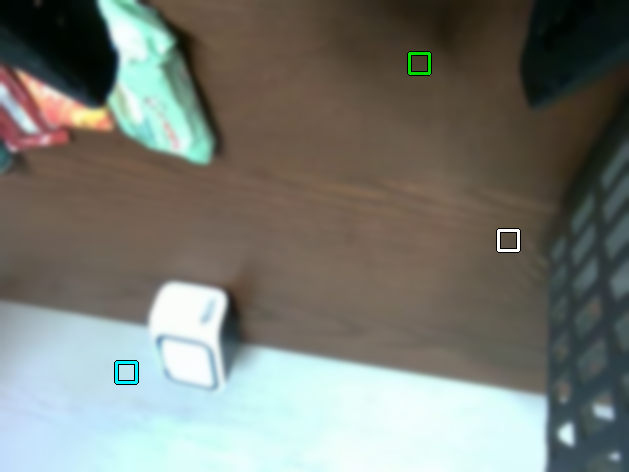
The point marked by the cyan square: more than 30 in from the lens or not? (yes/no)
No.
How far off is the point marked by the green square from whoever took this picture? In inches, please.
9.5
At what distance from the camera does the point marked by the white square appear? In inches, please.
13.0
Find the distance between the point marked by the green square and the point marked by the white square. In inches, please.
6.5
